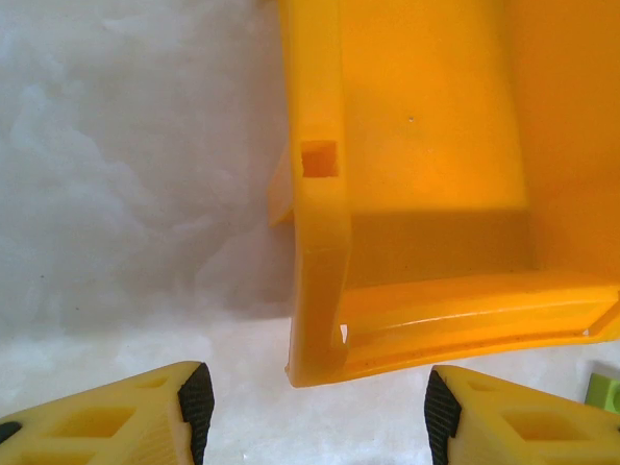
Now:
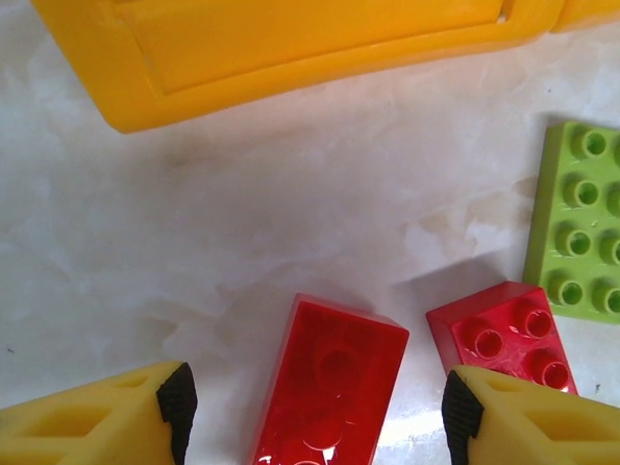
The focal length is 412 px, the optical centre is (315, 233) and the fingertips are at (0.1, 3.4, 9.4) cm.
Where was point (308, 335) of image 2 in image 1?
out of view
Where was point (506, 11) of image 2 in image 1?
[592, 330]
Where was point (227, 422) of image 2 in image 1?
out of view
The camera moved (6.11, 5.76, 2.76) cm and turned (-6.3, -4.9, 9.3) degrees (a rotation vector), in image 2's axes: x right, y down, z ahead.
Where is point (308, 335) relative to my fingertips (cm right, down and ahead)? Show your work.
Match in image 1: out of view, so can't triangulate
Depth by eye ≈ 11.6 cm
Right of the camera = (x - centre x) · depth / focal length = (308 - 315) · 11.6 / 412 = -0.2 cm
Down from the camera = (y - centre y) · depth / focal length = (335 - 233) · 11.6 / 412 = 2.9 cm
Offset = (right, down, depth) - fingertips = (-0.2, 2.9, 11.6) - (0.1, 3.4, 9.4) = (-0.3, -0.5, 2.2) cm
Between the fingers? no
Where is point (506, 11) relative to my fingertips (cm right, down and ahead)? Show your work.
Match in image 1: (592, 330)
Lens distortion: small
Corrected for the turn = (592, 330) rotated by (6.3, 4.9, -9.3) degrees = (651, 237)
Disparity in y = 237 - 11 = 226 px
Pixels from centre = 237 - 233 = 4 px
Depth = (focal length · move down - pixels from centre · move ahead) / disparity = (412 · 5.76 - 4 · 2.76) / 226 = (2373.12 - 11.04) / 226 = 2362.08 / 226 = 10.5 cm
Right of the camera = (x - centre x) · depth / focal length = (506 - 315) · 10.5 / 412 = 4.9 cm
Down from the camera = (y - centre y) · depth / focal length = (11 - 233) · 10.5 / 412 = -5.7 cm
Offset = (right, down, depth) - fingertips = (4.9, -5.7, 10.5) - (0.1, 3.4, 9.4) = (4.8, -9.1, 1.1) cm
Between the fingers? no
